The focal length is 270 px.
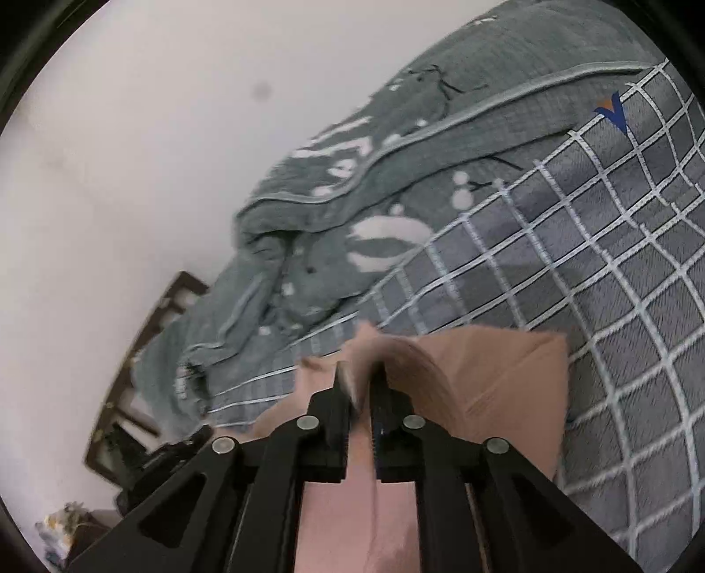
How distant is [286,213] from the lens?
0.33 m

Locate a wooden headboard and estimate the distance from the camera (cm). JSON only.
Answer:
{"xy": [142, 340], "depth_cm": 82.1}

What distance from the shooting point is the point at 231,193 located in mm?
752

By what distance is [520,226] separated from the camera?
0.619 ft

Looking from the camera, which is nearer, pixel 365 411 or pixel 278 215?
pixel 365 411

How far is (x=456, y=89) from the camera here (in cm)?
20.3

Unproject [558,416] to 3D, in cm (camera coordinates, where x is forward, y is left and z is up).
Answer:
(10.4, -10.6, -6.1)

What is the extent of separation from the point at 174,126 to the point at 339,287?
79.5cm

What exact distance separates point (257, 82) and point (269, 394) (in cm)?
70.1

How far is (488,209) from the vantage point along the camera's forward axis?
201 mm

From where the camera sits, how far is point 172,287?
101.2cm

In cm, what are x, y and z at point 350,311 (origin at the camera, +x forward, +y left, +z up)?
(33.7, 0.8, -1.4)

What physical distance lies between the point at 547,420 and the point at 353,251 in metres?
0.25

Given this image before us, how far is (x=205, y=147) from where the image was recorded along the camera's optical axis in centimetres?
62.8

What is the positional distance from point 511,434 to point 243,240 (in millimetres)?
402

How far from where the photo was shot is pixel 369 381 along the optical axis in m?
0.11

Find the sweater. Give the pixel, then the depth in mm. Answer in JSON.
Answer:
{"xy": [507, 384], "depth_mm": 135}

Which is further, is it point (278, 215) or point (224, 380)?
point (224, 380)

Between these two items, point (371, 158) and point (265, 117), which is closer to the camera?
point (371, 158)
